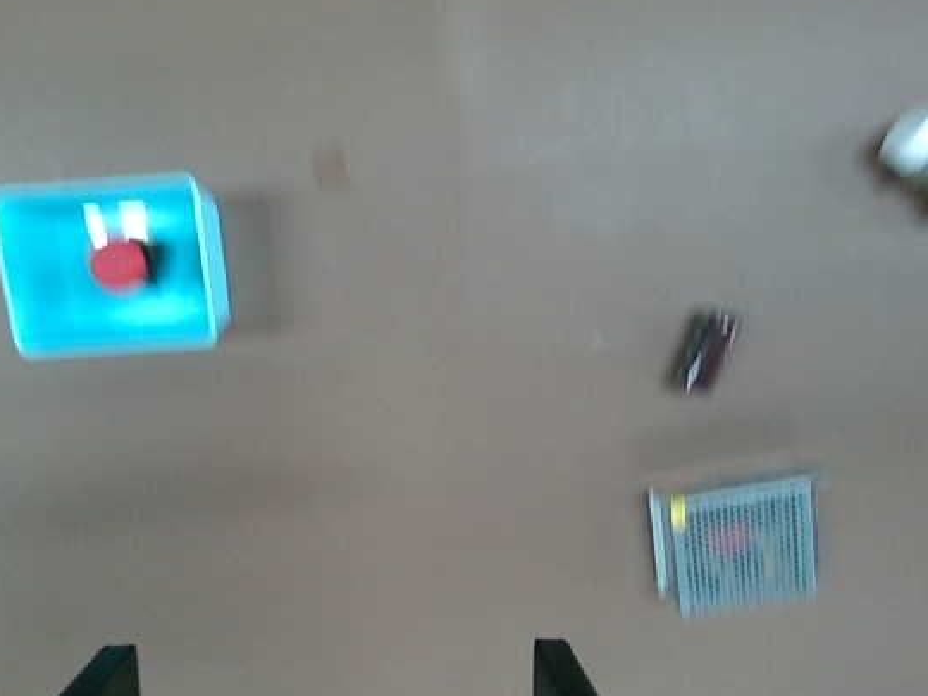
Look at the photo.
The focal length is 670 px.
Estimate how far the red button sits to the left or right of the gripper tips. (Unit: mm) Digits only. Count right as positive. -> -166
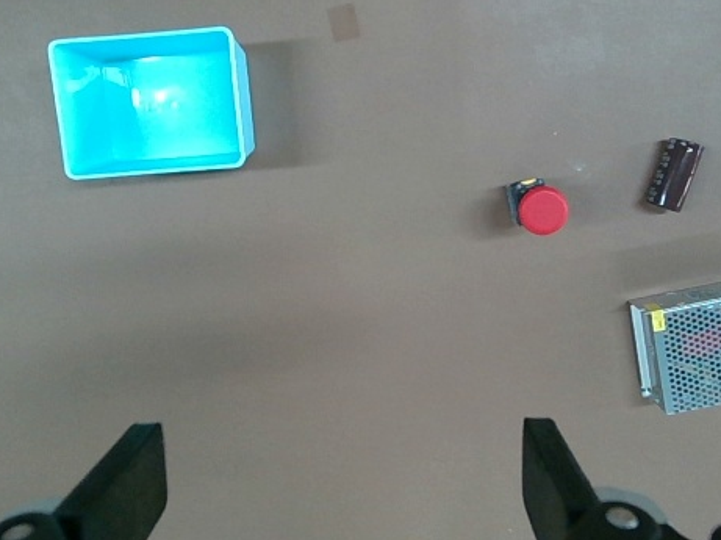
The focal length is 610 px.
Estimate how far the red button sits to the left or right of the gripper tips. (Unit: mm) Digits only. Positive means right. -> 134
